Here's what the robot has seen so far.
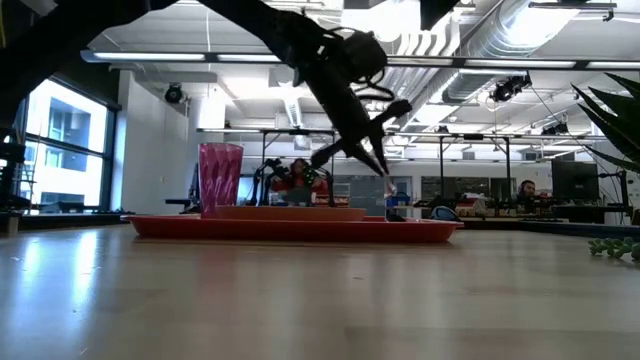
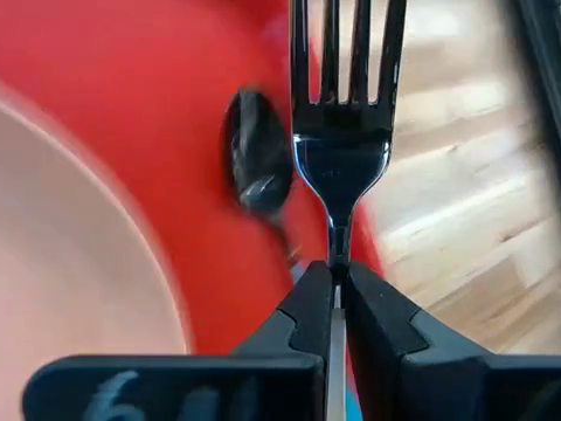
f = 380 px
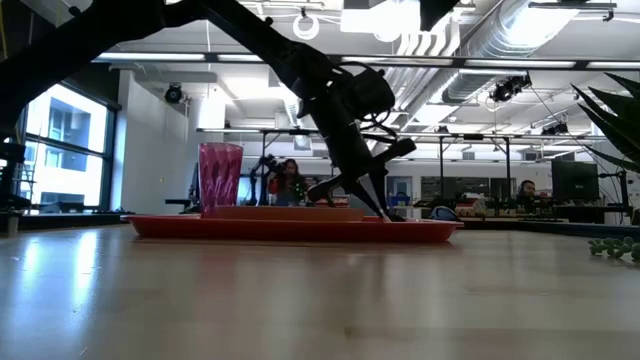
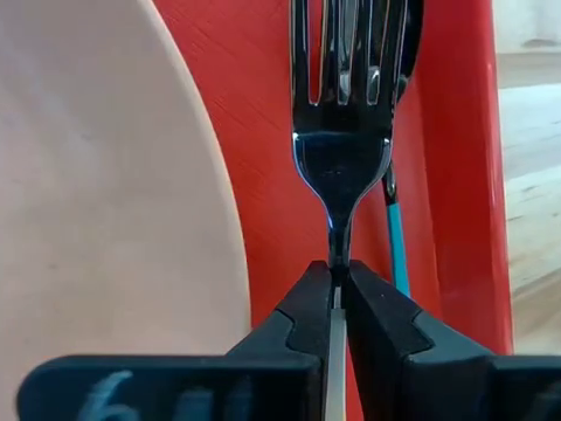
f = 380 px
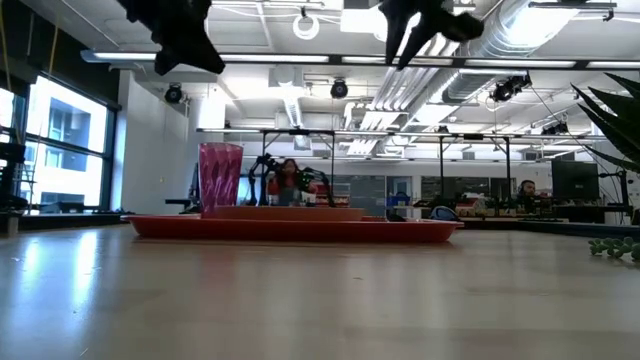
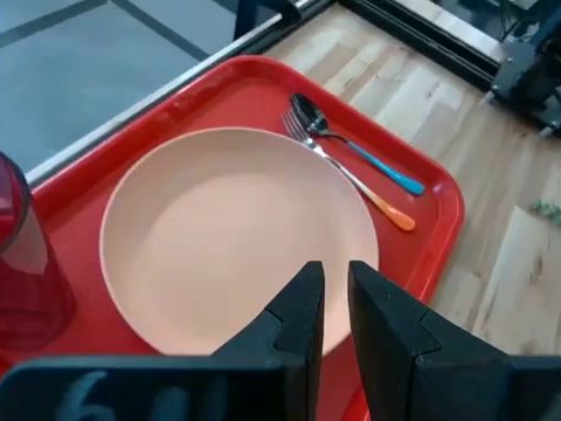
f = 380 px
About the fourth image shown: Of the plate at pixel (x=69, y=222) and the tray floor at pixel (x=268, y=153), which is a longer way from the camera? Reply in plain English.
Farther: the tray floor
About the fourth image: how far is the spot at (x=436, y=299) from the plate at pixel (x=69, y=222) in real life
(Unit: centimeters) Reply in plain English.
approx 14.5 cm
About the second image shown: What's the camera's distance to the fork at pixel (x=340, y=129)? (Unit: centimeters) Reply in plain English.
Estimated at 9.5 cm.
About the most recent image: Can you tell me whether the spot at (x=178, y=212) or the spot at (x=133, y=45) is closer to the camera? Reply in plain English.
The spot at (x=178, y=212), it seems.
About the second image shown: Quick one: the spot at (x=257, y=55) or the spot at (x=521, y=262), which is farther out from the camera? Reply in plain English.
The spot at (x=521, y=262) is further.
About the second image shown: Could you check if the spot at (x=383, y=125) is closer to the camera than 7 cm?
No
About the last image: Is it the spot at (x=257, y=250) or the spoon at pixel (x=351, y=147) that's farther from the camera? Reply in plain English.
The spoon at pixel (x=351, y=147), by depth.
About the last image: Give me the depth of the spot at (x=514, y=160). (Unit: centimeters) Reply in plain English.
The depth is 54.0 cm.
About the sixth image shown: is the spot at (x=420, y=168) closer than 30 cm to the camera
No
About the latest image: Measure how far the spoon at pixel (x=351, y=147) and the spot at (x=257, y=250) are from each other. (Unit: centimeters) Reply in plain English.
19.4 cm or so.
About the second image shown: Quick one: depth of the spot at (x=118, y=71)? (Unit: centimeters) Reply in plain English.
Somewhere near 18.7 cm.
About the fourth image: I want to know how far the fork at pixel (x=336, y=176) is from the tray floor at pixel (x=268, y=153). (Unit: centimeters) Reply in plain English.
approx 3.9 cm
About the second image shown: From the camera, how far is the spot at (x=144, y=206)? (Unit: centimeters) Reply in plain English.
Its depth is about 18.5 cm.
